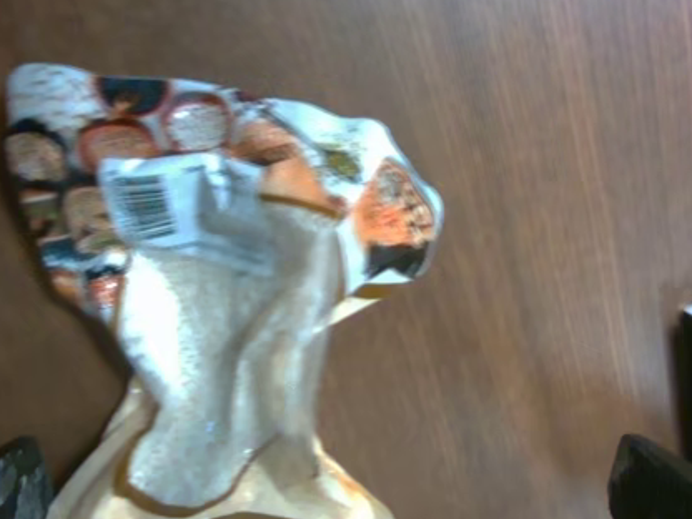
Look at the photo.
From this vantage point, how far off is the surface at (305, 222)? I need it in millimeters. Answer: 147 mm.
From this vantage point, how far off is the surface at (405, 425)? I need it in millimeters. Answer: 246 mm.
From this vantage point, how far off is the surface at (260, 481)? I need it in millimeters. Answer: 195 mm.
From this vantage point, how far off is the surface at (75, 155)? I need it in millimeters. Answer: 150 mm.
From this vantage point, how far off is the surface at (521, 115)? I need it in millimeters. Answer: 210 mm.
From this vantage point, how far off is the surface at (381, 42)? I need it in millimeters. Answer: 187 mm.
